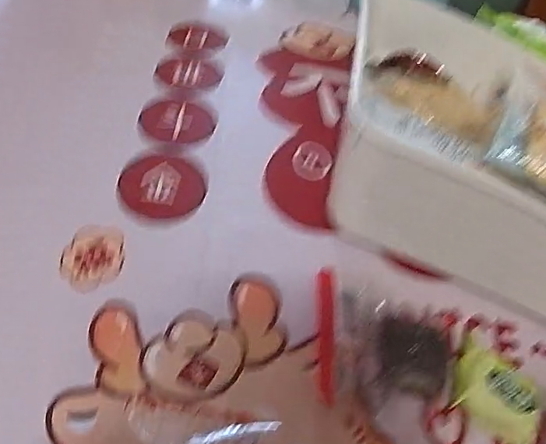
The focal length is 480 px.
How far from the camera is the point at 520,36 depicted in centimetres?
49.0

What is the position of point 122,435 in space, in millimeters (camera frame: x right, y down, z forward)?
(-65, 94, 189)

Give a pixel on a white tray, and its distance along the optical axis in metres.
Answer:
[435, 206], 0.252 metres

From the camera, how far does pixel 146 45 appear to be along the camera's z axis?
1.331 feet

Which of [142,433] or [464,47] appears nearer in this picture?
[142,433]

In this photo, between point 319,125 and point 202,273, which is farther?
point 319,125

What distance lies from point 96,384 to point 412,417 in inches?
6.30

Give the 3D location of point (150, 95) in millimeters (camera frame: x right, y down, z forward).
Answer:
(-89, -100, 353)

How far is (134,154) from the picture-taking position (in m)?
0.306

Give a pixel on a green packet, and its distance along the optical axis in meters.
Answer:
(501, 391), 0.230 meters

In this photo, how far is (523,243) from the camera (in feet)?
0.821

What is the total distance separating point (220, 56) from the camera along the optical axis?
0.409 m

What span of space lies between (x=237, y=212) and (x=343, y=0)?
1.183 feet

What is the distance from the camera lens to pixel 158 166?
30.3 cm

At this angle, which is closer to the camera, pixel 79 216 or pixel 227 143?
pixel 79 216

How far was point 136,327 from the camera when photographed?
226 mm

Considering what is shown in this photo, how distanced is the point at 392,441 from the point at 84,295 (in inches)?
6.86

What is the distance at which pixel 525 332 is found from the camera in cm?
28.3

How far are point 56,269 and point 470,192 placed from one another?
0.223 m
